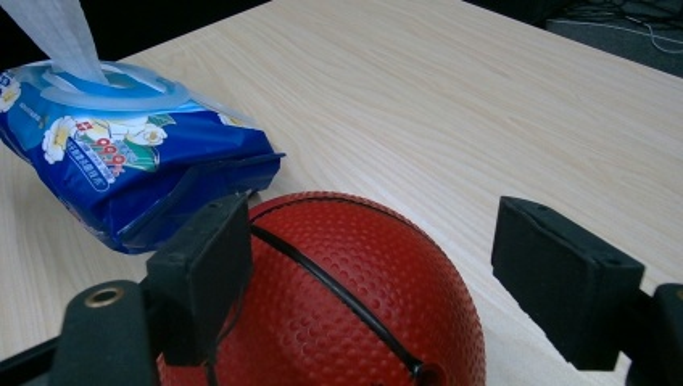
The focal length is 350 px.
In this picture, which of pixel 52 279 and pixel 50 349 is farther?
pixel 52 279

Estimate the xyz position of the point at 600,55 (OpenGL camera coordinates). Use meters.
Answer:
(0.282, 0.150, -0.378)

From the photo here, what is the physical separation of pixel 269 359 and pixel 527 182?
0.839 ft

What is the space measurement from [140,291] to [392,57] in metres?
0.39

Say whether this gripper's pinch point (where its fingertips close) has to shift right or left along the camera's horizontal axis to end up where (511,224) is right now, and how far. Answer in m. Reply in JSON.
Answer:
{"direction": "right", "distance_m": 0.035}

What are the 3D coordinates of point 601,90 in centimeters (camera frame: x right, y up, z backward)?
(25.4, 9.9, -33.8)

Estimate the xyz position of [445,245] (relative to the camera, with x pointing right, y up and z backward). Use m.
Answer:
(0.072, -0.036, -0.241)

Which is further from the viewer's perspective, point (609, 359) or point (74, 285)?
point (74, 285)

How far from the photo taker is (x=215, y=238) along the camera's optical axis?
0.07 m

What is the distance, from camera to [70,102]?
19.4 centimetres

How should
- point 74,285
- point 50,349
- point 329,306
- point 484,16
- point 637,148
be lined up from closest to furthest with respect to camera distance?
point 50,349 → point 329,306 → point 74,285 → point 637,148 → point 484,16

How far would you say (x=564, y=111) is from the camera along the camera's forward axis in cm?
32.2

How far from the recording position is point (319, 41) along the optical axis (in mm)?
426

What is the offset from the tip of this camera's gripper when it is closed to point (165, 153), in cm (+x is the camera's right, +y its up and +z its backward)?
(-10.2, 2.7, -7.3)

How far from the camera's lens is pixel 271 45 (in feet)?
1.39

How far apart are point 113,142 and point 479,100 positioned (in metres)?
0.30

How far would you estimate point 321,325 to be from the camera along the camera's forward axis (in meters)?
0.08

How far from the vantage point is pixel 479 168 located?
0.932ft

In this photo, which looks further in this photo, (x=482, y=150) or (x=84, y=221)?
(x=482, y=150)

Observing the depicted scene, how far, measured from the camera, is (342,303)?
0.273ft

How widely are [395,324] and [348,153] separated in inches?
9.04

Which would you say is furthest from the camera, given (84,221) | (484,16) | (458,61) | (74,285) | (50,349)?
(484,16)

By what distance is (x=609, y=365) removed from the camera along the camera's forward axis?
0.229ft

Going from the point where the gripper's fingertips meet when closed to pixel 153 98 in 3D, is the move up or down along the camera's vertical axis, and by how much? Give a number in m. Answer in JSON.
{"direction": "up", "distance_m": 0.062}

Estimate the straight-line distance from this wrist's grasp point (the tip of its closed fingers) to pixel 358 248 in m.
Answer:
0.02

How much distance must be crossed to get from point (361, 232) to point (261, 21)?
0.45m

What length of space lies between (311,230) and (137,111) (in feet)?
0.51
